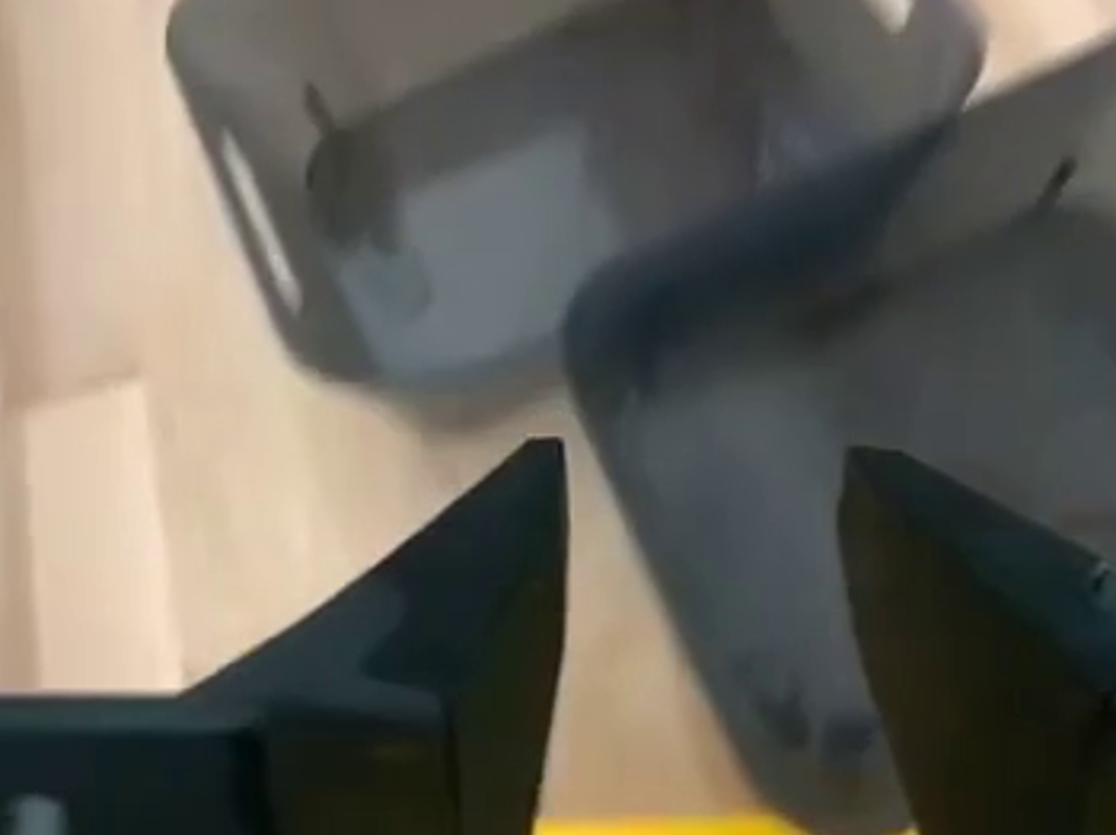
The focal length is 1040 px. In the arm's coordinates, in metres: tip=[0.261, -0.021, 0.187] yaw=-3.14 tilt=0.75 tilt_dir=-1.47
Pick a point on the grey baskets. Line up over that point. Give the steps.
Grey baskets: pixel (565, 138)
Spot straight below the gripper: (719, 633)
Gap right in the picture ≈ -0.047 m
Gap up in the picture ≈ 0.162 m
Picture right, in the arm's axes = (cos(yaw), sin(yaw)) = (cos(-3.14), sin(-3.14)) = (-1.000, -0.002)
Picture up, in the arm's axes = (-sin(yaw), cos(yaw)) = (0.002, -1.000)
Move = gap right × picture right + gap up × picture up = -0.047 × (-1.000, -0.002) + 0.162 × (0.002, -1.000) = (0.047, -0.162) m
Goal = tip + move = (0.261, -0.021) + (0.047, -0.162) = (0.308, -0.183) m
Length of the move = √(0.047² + (-0.162)²) = 0.169 m
Lined up already (within 0.02 m)? 0.169 ≥ 0.02, so no
